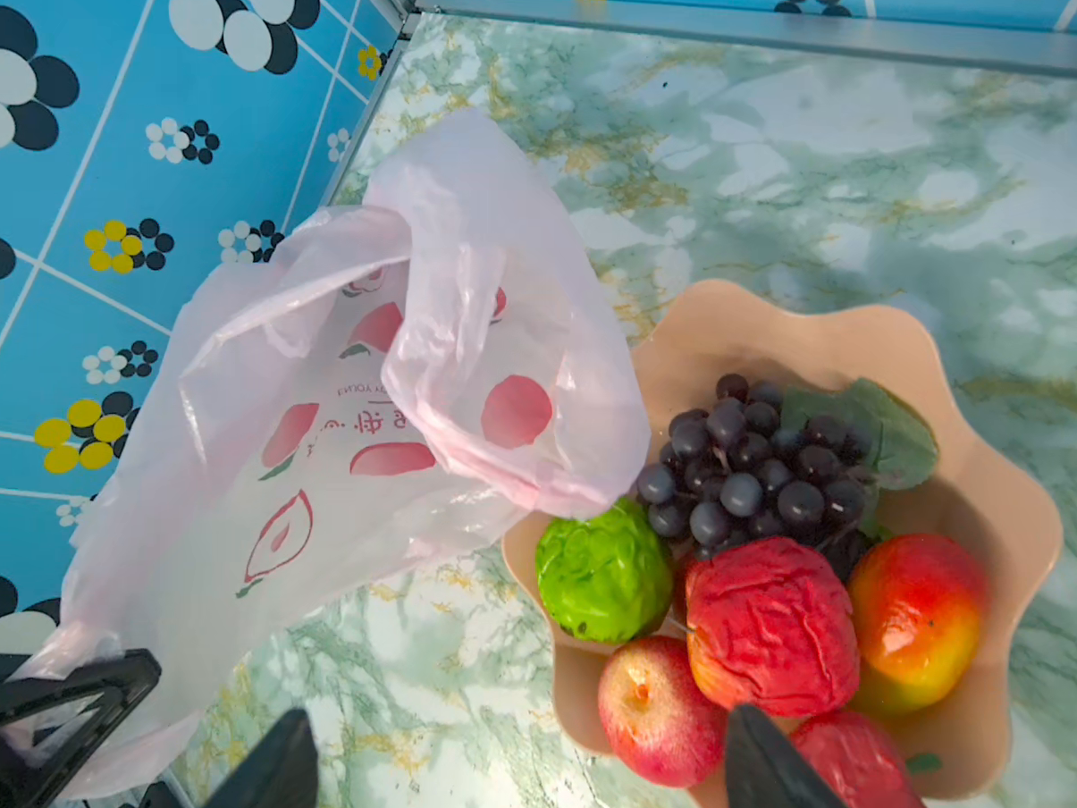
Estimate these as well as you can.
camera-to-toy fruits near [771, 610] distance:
233 millimetres.
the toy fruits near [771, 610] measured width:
61 millimetres.
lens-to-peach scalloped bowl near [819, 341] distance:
316 millimetres.
